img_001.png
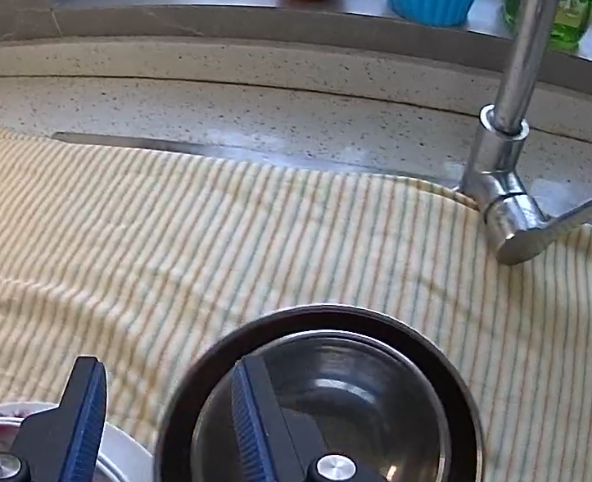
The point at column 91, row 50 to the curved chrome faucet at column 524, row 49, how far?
~43.2cm
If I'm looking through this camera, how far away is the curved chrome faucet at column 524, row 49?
Somewhere near 26.4cm.
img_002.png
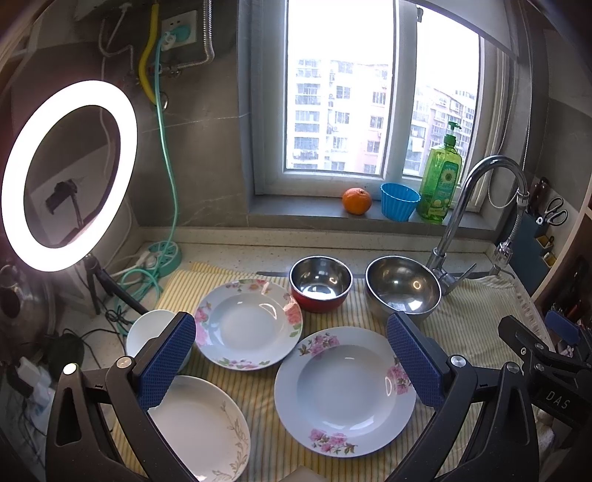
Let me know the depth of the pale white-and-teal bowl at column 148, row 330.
I'd estimate 29.1cm.
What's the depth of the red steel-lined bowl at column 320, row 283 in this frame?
Approximately 42.2cm.
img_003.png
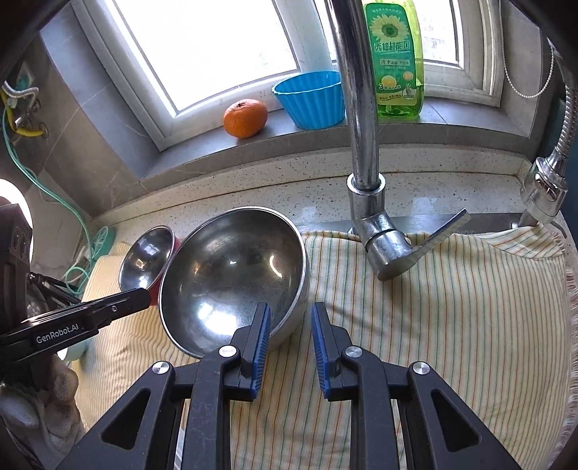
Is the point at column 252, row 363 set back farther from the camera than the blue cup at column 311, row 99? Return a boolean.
false
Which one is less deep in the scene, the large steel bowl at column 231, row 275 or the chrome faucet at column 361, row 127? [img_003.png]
The chrome faucet, by the look of it.
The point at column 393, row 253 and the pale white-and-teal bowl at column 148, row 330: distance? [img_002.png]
My estimate is 58.6cm.
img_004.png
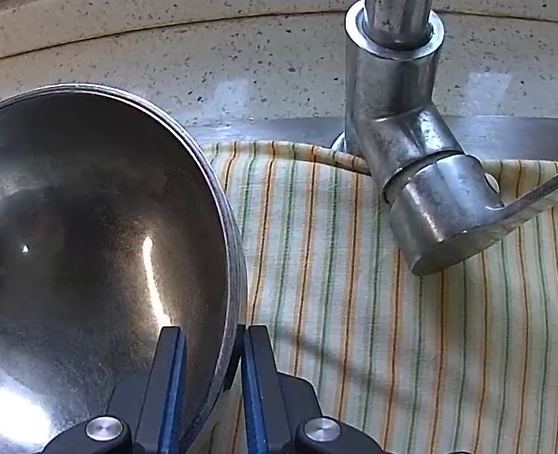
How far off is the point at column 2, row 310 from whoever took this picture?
Its depth is about 15.3cm.
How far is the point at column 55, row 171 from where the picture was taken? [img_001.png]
I'd estimate 39.0cm.
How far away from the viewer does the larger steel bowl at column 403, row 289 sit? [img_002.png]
Depth: 38.9cm.
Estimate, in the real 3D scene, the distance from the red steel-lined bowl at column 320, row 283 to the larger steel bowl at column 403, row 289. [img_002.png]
Looks like 16.1cm.
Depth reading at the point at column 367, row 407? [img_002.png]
Maybe 24.9cm.
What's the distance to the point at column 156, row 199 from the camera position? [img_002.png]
Depth: 52.5cm.
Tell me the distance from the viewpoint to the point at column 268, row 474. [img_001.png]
8.1cm, roughly.
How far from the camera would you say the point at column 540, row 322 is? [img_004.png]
Its depth is about 16.6cm.
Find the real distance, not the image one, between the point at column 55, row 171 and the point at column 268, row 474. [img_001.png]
About 38.0cm apart.
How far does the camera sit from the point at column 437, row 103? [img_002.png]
It's about 47.0cm away.
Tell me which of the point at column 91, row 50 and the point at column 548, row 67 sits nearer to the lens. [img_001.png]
the point at column 548, row 67
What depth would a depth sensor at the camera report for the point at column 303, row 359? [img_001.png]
The point at column 303, row 359 sits about 22.8cm away.
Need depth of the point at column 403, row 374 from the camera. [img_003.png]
Estimated at 6.4cm.
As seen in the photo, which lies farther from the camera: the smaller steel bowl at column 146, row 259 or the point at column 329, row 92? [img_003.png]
Probably the smaller steel bowl at column 146, row 259.
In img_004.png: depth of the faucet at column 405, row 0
It's 12.9cm away.
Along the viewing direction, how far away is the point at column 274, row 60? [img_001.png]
47.0cm.
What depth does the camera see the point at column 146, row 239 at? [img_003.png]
Depth: 27.6cm.
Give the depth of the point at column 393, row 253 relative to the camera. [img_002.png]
It's roughly 57.5cm from the lens.
